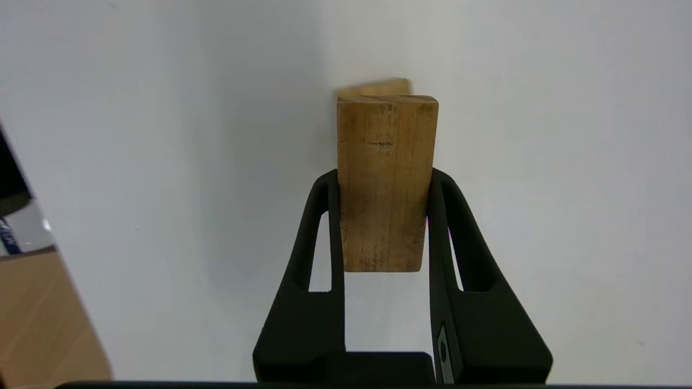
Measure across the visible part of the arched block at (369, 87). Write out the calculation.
Actual size ≈ 4.3 cm
Endpoints: (336, 89), (411, 86)
Apparent size = sqrt((411 - 336)^2 + (89 - 86)^2) = 75 px
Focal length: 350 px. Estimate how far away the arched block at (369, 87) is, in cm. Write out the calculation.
Distance = focal length * actual size / apparent size = 350 * 4.3 / 75 = 20.1 cm
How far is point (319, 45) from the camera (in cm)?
18.8
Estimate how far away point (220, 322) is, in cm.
23.4
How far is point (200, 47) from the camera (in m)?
0.184
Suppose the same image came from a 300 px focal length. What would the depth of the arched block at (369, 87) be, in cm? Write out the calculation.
Distance = focal length * actual size / apparent size = 300 * 4.3 / 75 = 17.2 cm
